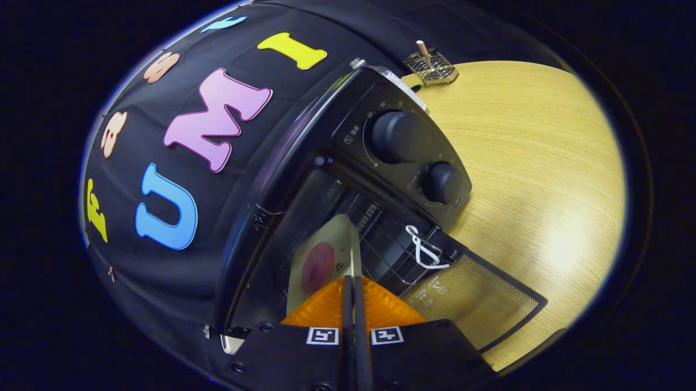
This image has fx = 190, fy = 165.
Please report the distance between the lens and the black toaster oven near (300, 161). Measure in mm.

94 mm

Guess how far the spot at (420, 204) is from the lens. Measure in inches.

5.6 in

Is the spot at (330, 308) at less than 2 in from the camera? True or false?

false

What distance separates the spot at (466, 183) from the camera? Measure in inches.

6.4 in

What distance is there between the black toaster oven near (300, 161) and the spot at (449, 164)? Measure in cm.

12.2 cm

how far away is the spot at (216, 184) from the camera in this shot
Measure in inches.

20.6 in

